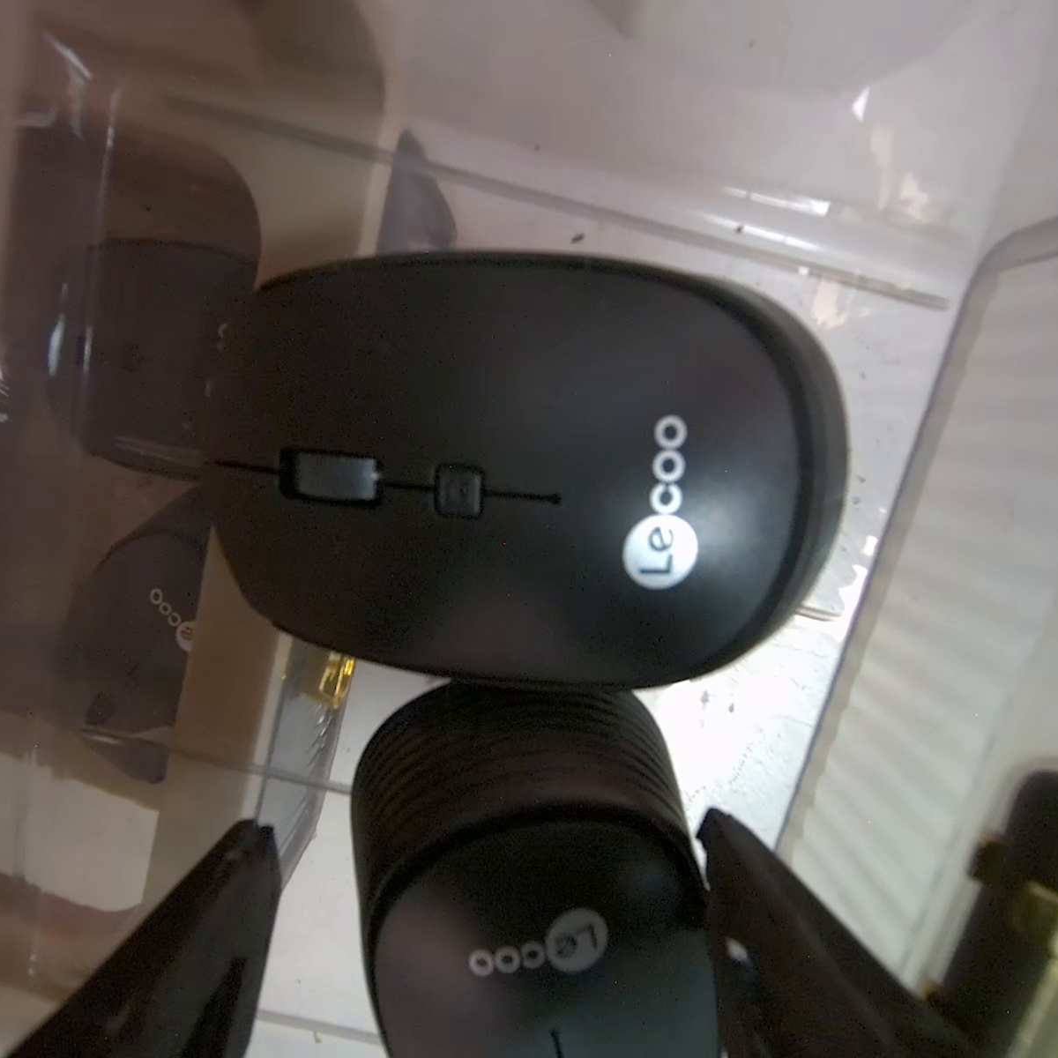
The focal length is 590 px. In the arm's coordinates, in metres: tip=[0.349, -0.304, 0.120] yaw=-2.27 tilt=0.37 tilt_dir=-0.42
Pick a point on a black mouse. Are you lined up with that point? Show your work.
Black mouse: pixel (529, 924)
Where the gripper would land: (480, 854)
Gap right in the image ≈ 0.008 m
Gap up in the image ≈ -0.006 m
Image right, in the arm's axes = (cos(yaw), sin(yaw)) = (cos(-2.27), sin(-2.27)) = (-0.644, -0.765)
Image up, in the arm's axes = (-sin(yaw), cos(yaw)) = (0.765, -0.644)
Move = gap right × image right + gap up × image up = 0.008 × (-0.644, -0.765) + (-0.006) × (0.765, -0.644) = (-0.010, -0.002) m
New position = tip + move = (0.349, -0.304) + (-0.010, -0.002) = (0.339, -0.306) m
Length of the move = √((-0.010)² + (-0.002)²) = 0.010 m
Lined up (within 0.02 m)? 0.010 < 0.02, so yes
